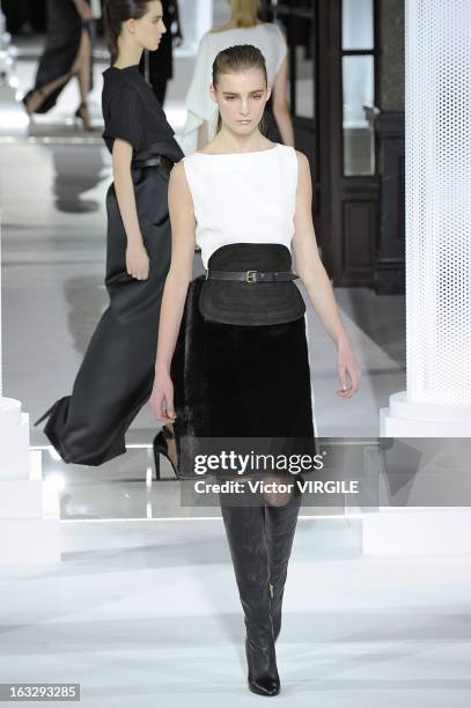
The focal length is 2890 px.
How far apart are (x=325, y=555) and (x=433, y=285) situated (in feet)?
2.73

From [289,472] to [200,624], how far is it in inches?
40.1

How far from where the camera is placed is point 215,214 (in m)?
6.21

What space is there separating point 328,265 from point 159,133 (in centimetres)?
702

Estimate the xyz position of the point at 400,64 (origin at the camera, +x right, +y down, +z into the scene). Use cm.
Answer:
(85, -149, 1489)

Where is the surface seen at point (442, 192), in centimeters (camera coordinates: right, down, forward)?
(59, -46, 818)

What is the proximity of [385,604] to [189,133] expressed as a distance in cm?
486

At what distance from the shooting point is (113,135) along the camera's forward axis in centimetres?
854

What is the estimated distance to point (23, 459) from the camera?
820cm

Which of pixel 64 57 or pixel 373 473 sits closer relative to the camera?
pixel 373 473

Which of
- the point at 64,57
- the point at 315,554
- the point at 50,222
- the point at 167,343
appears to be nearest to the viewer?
the point at 167,343

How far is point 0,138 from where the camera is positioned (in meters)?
26.5

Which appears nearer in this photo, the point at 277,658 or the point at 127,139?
the point at 277,658

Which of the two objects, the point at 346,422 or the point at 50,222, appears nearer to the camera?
the point at 346,422

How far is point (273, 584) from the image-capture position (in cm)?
652

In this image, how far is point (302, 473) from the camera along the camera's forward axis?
641 cm

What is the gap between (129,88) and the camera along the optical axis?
28.1ft

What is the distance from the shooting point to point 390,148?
14868 mm

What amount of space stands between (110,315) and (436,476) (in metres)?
1.26

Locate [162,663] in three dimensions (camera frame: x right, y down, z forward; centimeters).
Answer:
(-17, 72, 677)

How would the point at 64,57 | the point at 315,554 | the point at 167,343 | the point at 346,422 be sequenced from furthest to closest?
1. the point at 64,57
2. the point at 346,422
3. the point at 315,554
4. the point at 167,343

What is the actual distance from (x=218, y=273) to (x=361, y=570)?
6.01ft

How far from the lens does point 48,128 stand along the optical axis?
91.5 ft
